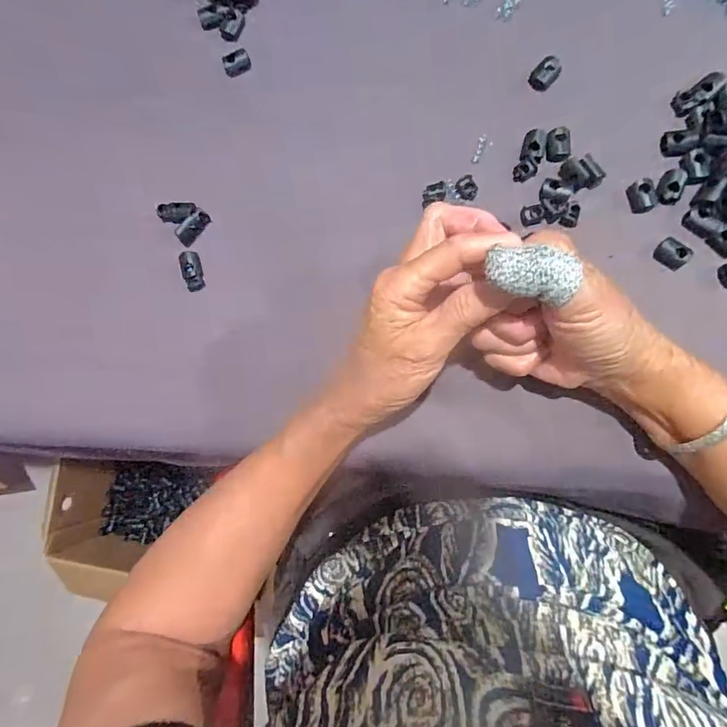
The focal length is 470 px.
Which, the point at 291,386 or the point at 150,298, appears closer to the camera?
the point at 291,386

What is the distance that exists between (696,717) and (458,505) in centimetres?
15.9

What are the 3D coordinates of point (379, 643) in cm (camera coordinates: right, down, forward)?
(0.9, 15.0, 25.1)

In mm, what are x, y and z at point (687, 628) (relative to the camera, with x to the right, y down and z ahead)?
(210, 171, 303)

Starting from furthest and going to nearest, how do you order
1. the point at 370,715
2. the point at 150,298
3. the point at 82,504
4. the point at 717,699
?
the point at 82,504
the point at 150,298
the point at 717,699
the point at 370,715

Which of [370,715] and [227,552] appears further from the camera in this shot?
[227,552]

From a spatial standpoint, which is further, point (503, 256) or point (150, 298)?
point (150, 298)

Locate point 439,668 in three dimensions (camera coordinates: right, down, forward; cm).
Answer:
(3.7, 14.7, 22.5)

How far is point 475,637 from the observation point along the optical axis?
258 millimetres

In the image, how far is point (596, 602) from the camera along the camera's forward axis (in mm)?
279

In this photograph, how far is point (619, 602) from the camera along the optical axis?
285mm

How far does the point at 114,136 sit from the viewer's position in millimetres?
445

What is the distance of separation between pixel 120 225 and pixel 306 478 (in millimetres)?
320

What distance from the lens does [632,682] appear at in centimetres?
22.4

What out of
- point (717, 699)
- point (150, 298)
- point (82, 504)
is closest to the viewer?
point (717, 699)

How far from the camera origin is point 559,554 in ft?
1.001

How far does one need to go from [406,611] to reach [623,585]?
139 mm

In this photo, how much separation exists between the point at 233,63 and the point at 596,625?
0.457 meters

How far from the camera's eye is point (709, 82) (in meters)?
0.315

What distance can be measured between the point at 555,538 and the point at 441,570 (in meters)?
0.081

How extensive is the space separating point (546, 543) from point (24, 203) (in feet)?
1.484

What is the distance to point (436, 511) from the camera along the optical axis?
0.336m

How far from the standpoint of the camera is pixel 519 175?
12.92 inches
